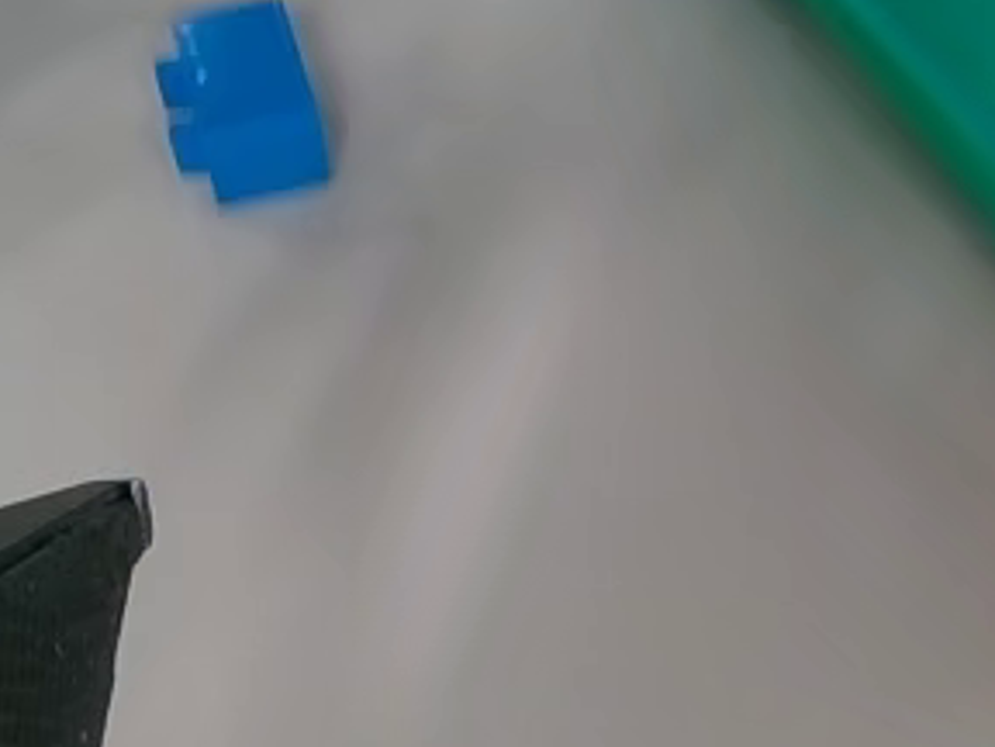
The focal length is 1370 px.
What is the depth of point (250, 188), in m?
0.226
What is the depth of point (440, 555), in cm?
19.0
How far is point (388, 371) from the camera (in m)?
0.209
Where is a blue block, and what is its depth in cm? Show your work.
Position in the image: (236, 84)
Edges: (221, 8), (260, 194)
Span in pixels = √((260 − 221)² + (194 − 8)²) = 190 px
True span ≈ 3.2 cm
Depth = focal length × true span ÷ span in pixels = 1370 × 3.2 ÷ 190 = 23.1 cm
